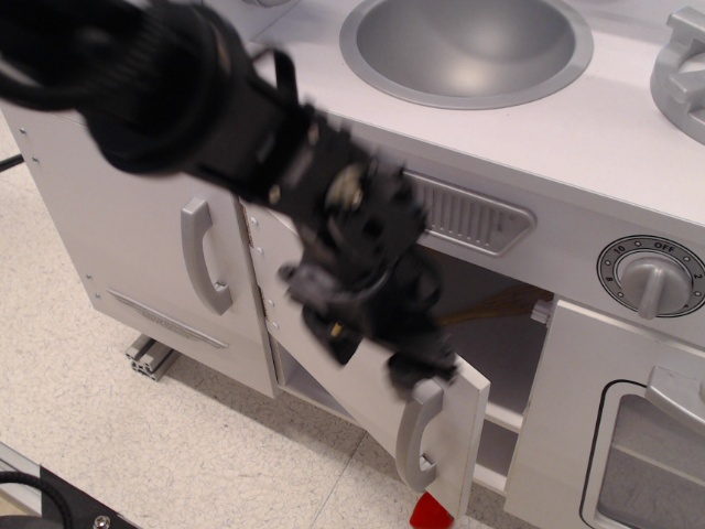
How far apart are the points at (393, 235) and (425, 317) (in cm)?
7.3
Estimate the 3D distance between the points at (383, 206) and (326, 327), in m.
0.121
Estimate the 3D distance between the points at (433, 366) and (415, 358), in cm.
1.0
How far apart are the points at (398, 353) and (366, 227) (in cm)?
9.6
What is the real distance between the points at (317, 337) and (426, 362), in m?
0.067
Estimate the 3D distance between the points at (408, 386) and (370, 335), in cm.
3.9
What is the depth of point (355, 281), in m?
0.282
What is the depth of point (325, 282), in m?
0.291
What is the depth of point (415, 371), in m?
0.330
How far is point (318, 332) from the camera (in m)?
0.356
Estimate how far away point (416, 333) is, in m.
0.320
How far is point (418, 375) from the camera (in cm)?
33.5
